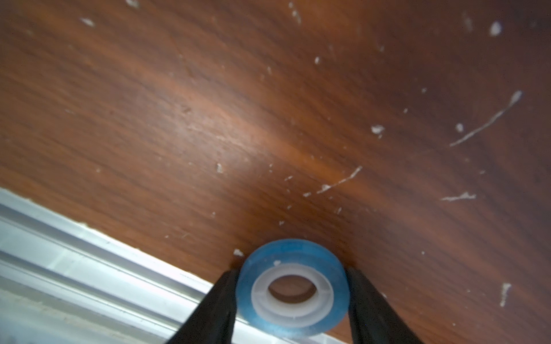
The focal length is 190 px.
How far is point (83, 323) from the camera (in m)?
0.110
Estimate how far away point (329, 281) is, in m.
0.086
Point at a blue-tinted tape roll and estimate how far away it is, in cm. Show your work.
Location: (289, 254)
Endpoints: (236, 296), (346, 280)
Span in the image = √((346 − 236)² + (296 − 280)²) = 111 px
Real span ≈ 5.0 cm
Depth = focal length × real span / span in the image = 190 × 5.0 / 111 = 8.6 cm
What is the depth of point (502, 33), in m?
0.066
